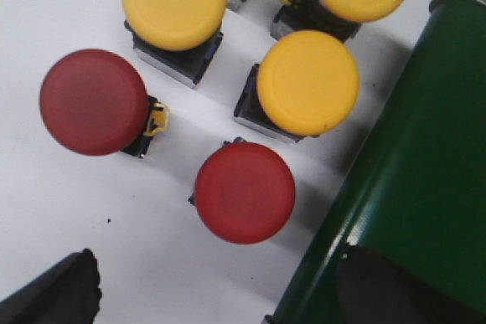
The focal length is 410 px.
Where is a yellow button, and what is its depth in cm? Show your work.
Position in the image: (176, 25)
Edge pixels: (130, 25), (219, 25)
Apparent span = 219 - 130 = 89 px
Physical span ≈ 3.3 cm
Distance = focal length · physical span / apparent span = 410 · 3.3 / 89 = 15.2 cm
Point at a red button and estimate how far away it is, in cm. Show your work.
Position in the image: (94, 104)
Edge pixels: (77, 52), (110, 152)
Apparent span = √((110 - 77)² + (152 - 52)²) = 105 px
Physical span ≈ 3.7 cm
Distance = focal length · physical span / apparent span = 410 · 3.7 / 105 = 14.4 cm
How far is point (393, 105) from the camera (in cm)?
16.7
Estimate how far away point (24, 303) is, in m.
0.084
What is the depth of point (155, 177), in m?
0.224
